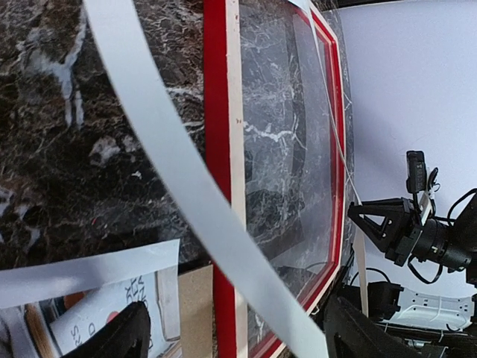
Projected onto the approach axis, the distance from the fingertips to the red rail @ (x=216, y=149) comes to 9 cm.
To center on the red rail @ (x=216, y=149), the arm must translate left.
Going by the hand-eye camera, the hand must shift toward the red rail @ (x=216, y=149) up.
